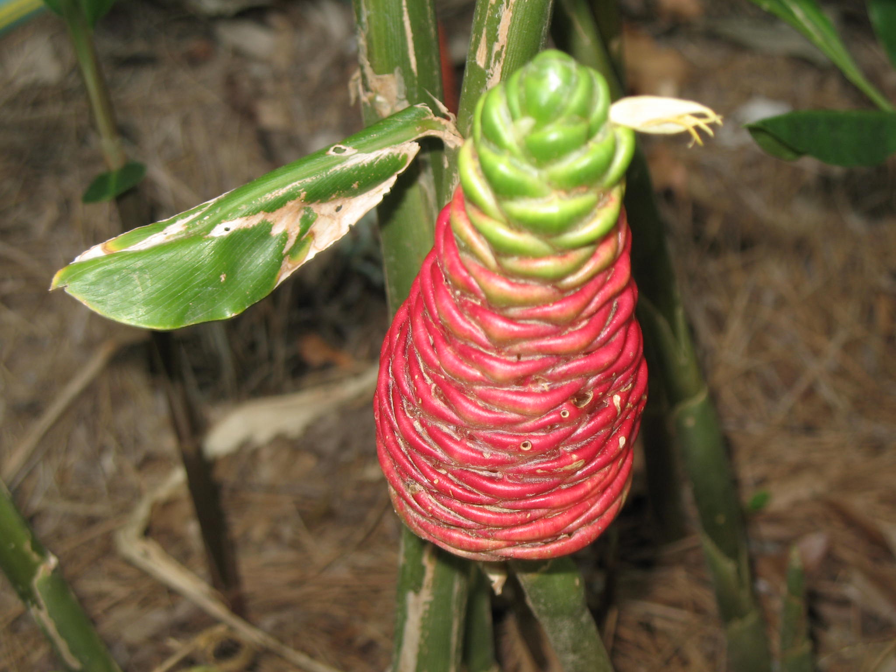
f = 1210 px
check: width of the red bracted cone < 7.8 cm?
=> yes
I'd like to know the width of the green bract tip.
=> roughly 4.0 cm
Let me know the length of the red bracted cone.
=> roughly 10.8 cm
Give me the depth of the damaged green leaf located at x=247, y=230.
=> roughly 29.8 cm
